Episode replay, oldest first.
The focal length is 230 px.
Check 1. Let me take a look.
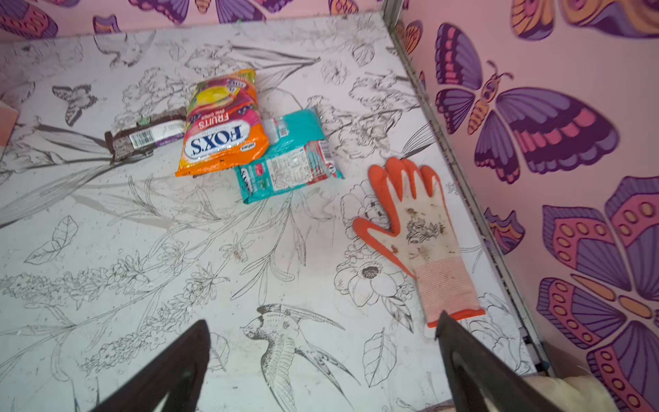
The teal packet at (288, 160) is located 10.7 in from the end effector's fingertips.
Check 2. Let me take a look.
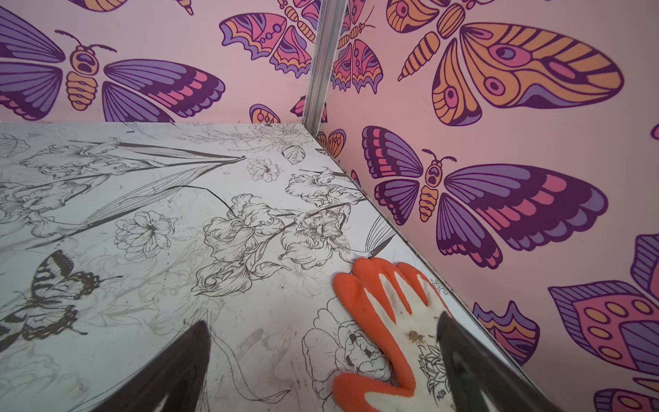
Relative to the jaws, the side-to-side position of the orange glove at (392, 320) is 2.6 in right.
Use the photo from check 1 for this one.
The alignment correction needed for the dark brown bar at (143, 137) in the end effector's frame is 10.4 in left and 0.4 in up.
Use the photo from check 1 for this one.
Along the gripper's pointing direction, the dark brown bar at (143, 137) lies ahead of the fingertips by 11.5 in.
